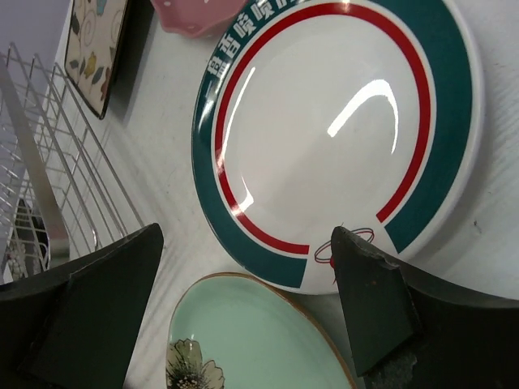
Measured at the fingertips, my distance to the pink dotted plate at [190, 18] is nine inches.
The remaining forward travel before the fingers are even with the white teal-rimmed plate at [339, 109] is three inches.
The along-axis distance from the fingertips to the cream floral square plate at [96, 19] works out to fourteen inches.
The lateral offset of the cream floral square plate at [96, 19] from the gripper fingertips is eight inches to the left.
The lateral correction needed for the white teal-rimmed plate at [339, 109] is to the right.
